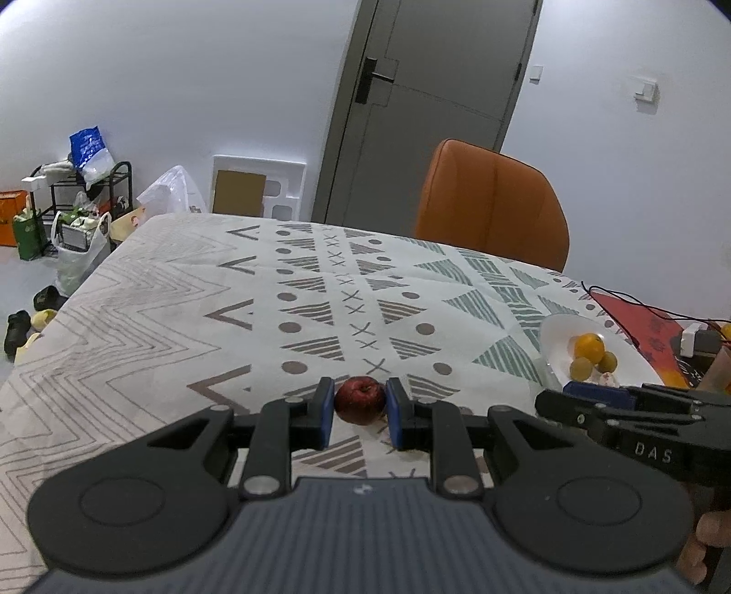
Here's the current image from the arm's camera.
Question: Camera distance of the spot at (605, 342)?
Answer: I'd say 33.9 cm.

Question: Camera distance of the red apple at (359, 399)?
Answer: I'd say 13.0 cm.

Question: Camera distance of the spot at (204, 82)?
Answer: I'd say 118.5 cm.

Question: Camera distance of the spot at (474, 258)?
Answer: I'd say 50.2 cm.

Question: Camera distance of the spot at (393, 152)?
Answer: I'd say 152.9 cm.

